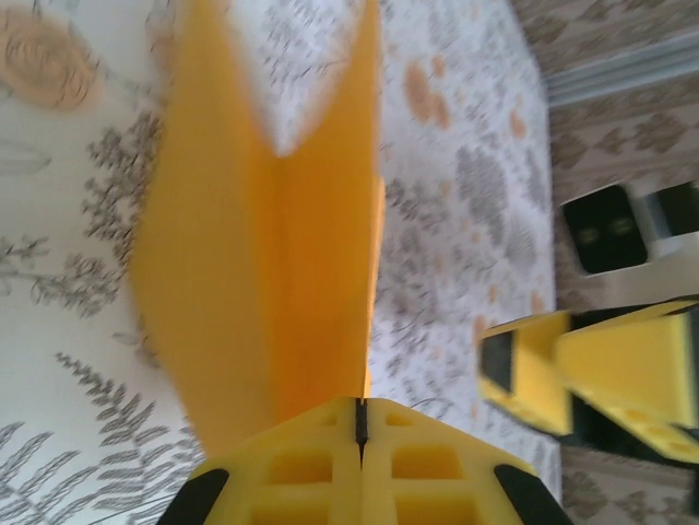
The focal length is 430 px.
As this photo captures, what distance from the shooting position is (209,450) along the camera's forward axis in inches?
6.07

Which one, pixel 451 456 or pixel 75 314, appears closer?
pixel 451 456

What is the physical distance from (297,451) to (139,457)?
95mm

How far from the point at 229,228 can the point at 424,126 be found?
0.702ft

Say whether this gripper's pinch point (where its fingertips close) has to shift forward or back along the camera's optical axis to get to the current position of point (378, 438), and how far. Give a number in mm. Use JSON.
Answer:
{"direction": "back", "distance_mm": 22}

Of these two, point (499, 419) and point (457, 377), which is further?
point (499, 419)

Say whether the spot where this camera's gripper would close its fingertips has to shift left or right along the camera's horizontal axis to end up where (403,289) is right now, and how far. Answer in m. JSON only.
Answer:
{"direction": "right", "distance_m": 0.032}

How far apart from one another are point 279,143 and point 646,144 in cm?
70.9

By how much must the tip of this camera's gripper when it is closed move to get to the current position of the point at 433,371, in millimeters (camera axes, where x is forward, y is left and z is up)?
(218, -57, -45)

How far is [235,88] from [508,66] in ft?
1.581

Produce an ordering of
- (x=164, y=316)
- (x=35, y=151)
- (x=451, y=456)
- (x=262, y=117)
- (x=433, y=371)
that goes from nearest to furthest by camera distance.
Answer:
1. (x=451, y=456)
2. (x=35, y=151)
3. (x=164, y=316)
4. (x=262, y=117)
5. (x=433, y=371)

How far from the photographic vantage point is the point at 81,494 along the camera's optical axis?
4.80 inches

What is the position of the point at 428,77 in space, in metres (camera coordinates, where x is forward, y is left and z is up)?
(0.340, -0.061, 0.149)

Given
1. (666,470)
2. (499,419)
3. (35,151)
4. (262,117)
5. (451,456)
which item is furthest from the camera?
(666,470)

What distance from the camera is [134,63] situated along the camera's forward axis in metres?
0.143

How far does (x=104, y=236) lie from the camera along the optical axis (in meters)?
0.132

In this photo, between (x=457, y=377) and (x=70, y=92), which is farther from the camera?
(x=457, y=377)

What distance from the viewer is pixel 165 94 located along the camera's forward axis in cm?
15.2

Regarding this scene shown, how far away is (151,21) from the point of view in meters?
0.149

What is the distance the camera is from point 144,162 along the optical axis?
0.473ft

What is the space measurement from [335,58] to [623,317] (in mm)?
193

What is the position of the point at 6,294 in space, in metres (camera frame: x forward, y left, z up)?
(0.111, 0.092, -0.008)

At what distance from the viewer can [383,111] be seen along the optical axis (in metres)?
0.278

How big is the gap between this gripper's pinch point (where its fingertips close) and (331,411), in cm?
1.4

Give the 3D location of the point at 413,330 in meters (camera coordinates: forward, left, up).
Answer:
(0.292, -0.041, -0.046)

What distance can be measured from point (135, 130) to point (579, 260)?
8.25 inches

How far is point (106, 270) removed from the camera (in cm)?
13.2
